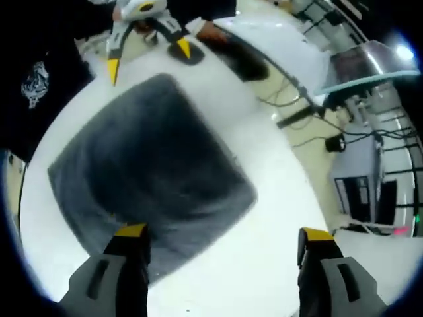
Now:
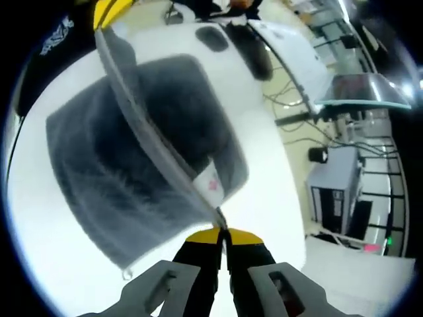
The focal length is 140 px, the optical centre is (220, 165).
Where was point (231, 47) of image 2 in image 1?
[210, 55]
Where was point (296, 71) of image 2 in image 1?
[285, 61]
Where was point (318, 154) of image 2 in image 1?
[336, 143]
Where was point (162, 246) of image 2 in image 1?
[174, 274]
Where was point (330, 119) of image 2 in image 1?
[338, 107]
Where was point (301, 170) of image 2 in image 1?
[320, 164]
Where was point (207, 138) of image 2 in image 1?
[199, 163]
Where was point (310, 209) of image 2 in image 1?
[337, 202]
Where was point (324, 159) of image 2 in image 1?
[343, 146]
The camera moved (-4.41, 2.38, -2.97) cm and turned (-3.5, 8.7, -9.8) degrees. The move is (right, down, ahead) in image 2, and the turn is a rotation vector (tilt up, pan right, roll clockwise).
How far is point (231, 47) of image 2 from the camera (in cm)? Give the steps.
In image 1: (210, 55)
Lens distortion: too large to triangulate
Estimated depth ~ 29.1 cm
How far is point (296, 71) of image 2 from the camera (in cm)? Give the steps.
In image 1: (285, 61)
Lens distortion: too large to triangulate
Estimated depth ~ 22.3 cm
